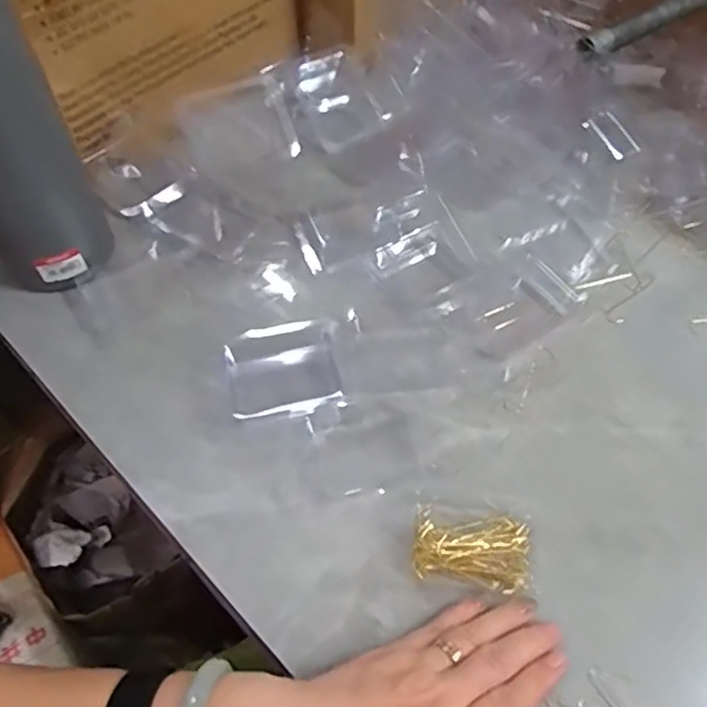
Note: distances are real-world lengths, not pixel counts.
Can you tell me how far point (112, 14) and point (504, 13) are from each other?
359mm

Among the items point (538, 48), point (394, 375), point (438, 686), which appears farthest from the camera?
point (538, 48)

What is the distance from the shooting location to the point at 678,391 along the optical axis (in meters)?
0.468

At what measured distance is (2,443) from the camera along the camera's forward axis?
805mm

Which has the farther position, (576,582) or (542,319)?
(542,319)

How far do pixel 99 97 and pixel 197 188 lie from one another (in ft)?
0.341

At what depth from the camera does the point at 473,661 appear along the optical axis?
13.74 inches

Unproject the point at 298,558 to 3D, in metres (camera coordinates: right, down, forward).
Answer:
(-0.034, 0.125, 0.408)

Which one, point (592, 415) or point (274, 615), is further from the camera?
point (592, 415)

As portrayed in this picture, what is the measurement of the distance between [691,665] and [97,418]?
39.5 centimetres

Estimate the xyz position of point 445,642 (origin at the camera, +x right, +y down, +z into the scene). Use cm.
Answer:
(5.0, 15.6, 35.9)

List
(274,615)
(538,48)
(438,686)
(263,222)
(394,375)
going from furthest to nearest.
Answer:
(538,48) → (263,222) → (394,375) → (274,615) → (438,686)

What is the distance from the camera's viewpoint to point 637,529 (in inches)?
16.37

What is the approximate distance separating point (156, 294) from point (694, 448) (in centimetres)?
40.7

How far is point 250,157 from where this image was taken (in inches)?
23.05

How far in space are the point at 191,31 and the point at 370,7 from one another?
0.536ft

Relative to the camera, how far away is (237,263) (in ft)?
1.747

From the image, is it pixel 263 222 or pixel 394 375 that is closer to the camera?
pixel 394 375

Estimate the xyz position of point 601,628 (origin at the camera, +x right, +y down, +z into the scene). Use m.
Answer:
(0.143, 0.159, 0.382)

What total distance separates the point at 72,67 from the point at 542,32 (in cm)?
42.6

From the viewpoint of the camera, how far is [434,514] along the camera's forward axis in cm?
41.2

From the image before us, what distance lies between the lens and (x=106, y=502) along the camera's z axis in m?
0.759

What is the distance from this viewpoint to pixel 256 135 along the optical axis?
58.8 cm
